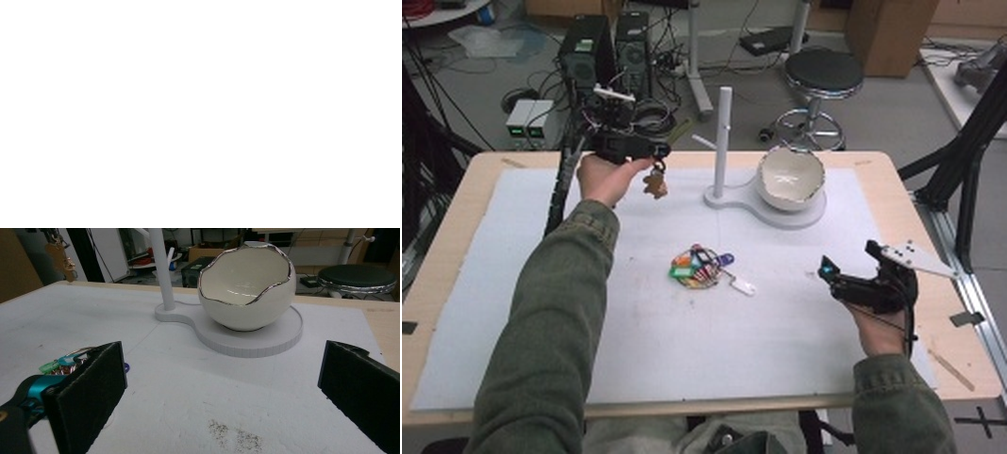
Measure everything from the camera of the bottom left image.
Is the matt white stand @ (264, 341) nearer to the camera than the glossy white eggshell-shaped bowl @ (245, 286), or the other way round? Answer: Between the glossy white eggshell-shaped bowl @ (245, 286) and the matt white stand @ (264, 341), the one closer to the camera is the matt white stand.
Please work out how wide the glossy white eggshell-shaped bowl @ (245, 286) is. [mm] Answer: Edge to edge, the glossy white eggshell-shaped bowl @ (245, 286) spans 124 millimeters.
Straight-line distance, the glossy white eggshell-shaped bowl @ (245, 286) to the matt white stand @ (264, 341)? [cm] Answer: The distance of the glossy white eggshell-shaped bowl @ (245, 286) from the matt white stand @ (264, 341) is about 10.6 centimeters.
